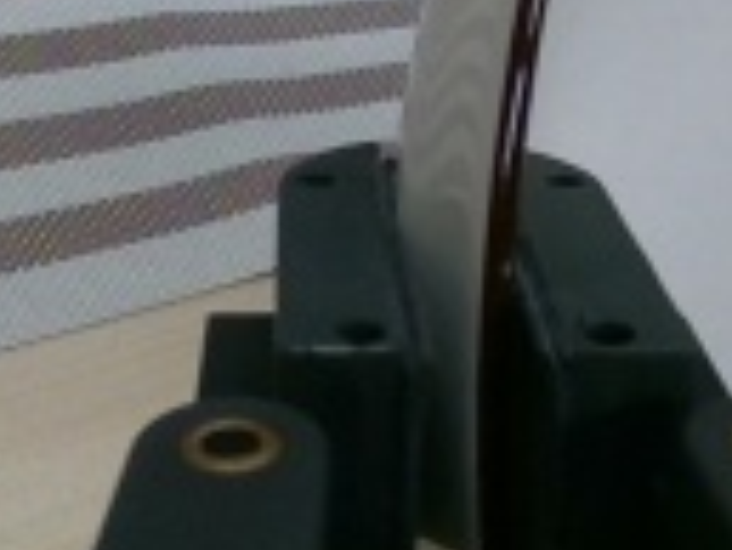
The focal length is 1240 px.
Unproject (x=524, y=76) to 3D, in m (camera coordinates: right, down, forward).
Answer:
(0.011, -0.014, 0.084)

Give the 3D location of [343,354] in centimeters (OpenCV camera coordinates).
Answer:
(-0.1, 0.5, 7.7)

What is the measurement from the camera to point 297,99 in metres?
0.296

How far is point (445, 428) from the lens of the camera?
0.284ft

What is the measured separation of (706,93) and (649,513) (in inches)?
4.08

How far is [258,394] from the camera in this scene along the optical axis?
85 millimetres

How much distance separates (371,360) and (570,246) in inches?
0.80

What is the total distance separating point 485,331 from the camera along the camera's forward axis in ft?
0.276

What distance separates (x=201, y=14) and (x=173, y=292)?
8.5cm

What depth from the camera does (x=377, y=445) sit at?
79 millimetres

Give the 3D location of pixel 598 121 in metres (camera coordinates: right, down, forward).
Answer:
(0.030, -0.020, 0.157)

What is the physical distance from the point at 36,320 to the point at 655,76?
12.2 centimetres

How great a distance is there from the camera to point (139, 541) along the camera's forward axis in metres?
0.064

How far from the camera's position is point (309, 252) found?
0.296ft

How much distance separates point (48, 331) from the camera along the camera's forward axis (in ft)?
0.740

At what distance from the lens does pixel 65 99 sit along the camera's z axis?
260mm

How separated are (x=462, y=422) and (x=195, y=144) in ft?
0.641

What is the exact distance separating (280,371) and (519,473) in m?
0.018
